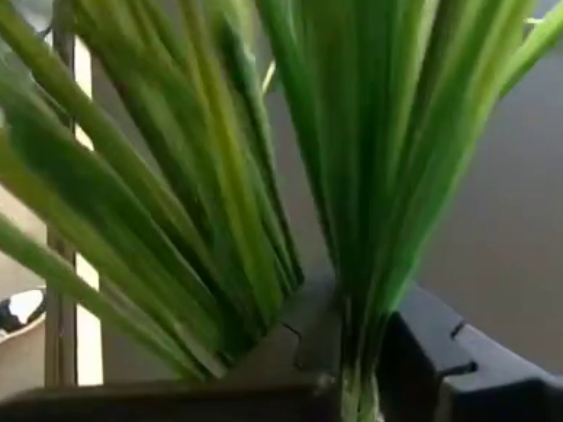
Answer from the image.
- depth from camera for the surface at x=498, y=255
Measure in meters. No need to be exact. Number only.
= 0.28
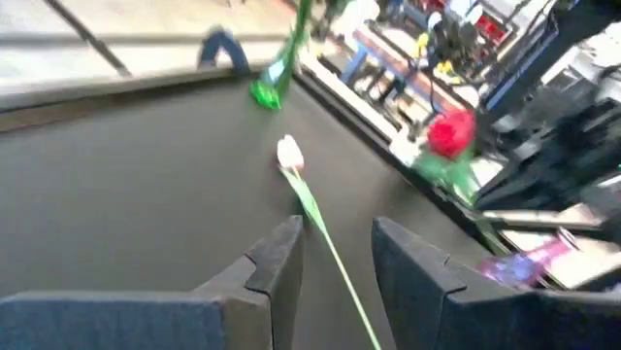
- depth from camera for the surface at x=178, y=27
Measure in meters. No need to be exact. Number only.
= 2.40
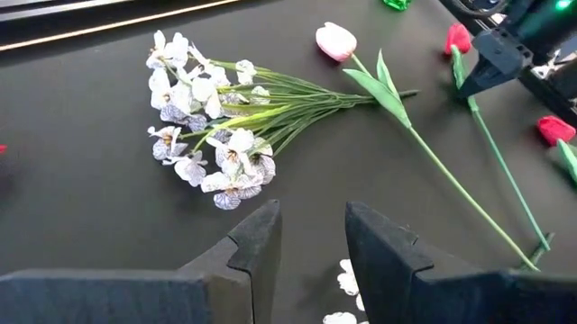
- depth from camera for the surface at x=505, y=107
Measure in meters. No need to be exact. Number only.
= 0.43
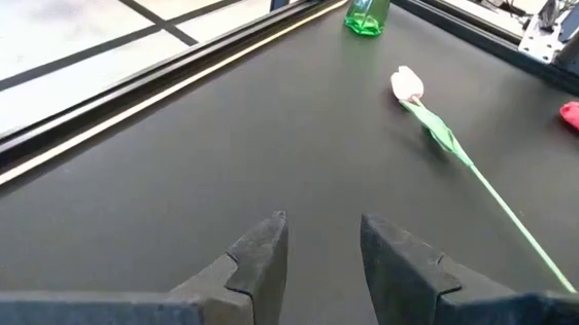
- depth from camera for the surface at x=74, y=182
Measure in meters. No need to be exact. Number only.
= 0.26
